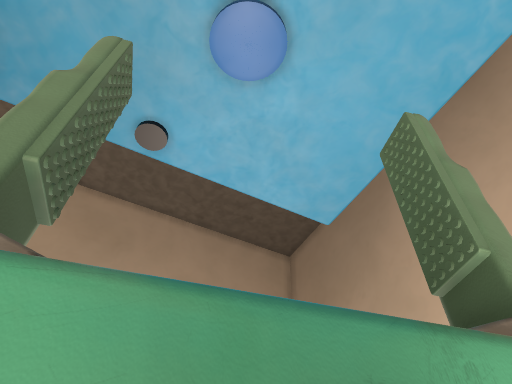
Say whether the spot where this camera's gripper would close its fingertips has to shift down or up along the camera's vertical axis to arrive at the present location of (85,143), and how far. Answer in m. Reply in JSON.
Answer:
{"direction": "down", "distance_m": 0.021}

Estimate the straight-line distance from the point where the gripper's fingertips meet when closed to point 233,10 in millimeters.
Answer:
393

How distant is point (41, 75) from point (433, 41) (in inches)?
23.11

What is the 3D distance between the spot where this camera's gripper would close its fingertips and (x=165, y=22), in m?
0.433

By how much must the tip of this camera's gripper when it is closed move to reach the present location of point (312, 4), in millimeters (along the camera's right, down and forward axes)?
(71, -216, 340)

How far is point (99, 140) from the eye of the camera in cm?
11.1

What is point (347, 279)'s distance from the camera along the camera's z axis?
1450 mm

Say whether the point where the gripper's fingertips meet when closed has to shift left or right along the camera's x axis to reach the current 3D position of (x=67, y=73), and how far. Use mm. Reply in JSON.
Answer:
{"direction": "left", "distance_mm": 58}

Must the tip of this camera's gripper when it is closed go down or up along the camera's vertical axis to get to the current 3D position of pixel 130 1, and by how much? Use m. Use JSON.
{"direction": "up", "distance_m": 0.222}

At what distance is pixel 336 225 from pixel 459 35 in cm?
123.2

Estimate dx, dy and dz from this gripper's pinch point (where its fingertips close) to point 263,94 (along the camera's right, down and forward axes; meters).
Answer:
(0.007, -0.120, 0.430)

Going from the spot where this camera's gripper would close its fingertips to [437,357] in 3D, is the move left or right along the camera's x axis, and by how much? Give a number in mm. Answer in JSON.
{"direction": "right", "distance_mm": 20}

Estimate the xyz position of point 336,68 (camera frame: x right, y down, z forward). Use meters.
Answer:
(0.120, -0.185, 0.540)

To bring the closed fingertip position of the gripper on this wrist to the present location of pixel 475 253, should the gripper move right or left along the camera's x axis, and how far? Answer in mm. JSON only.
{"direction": "right", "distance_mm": 51}

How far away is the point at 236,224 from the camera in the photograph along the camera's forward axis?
6.041 ft

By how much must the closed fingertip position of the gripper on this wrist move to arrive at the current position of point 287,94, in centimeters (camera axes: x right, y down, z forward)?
(4.5, -11.9, 42.8)

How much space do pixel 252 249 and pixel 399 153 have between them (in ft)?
5.930

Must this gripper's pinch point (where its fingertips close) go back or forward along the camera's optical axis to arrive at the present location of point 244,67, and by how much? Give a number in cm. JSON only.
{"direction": "forward", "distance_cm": 38.4}

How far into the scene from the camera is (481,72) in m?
1.186

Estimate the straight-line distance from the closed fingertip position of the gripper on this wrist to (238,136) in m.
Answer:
0.489
